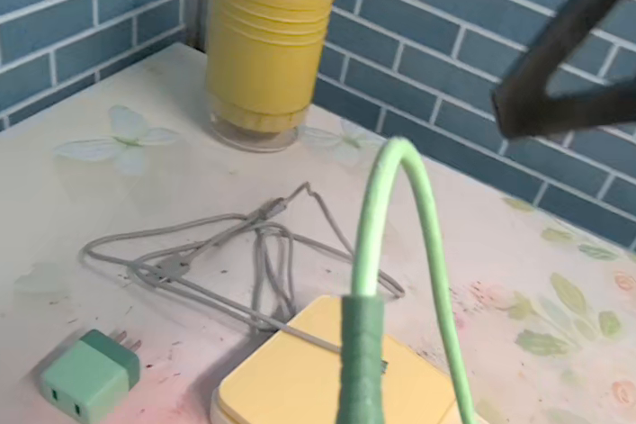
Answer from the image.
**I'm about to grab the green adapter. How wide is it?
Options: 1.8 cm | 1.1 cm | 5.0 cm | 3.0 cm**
5.0 cm

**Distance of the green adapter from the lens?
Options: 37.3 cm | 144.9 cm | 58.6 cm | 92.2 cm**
37.3 cm

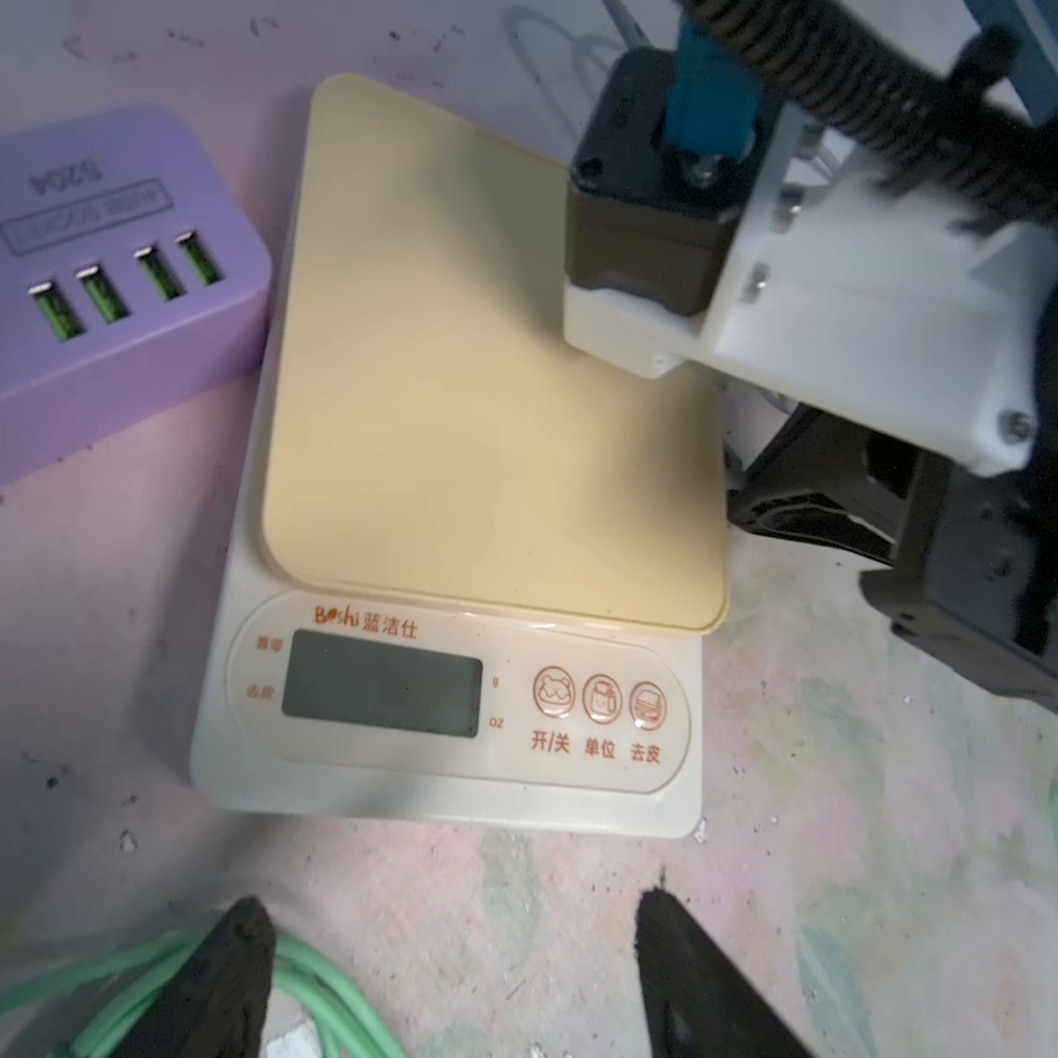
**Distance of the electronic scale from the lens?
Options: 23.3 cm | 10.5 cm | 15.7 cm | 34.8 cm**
15.7 cm

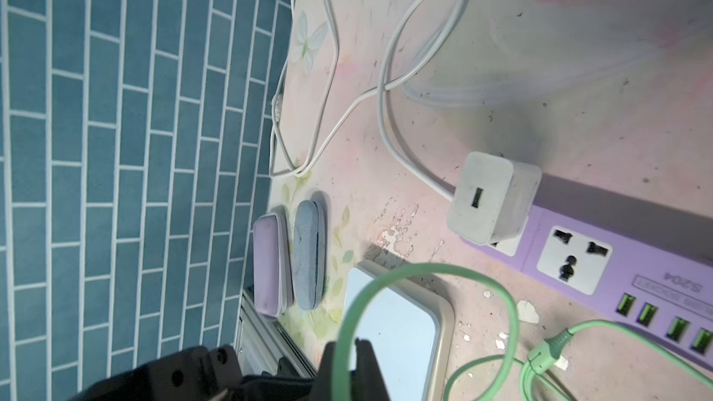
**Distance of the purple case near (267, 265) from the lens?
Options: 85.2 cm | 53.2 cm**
53.2 cm

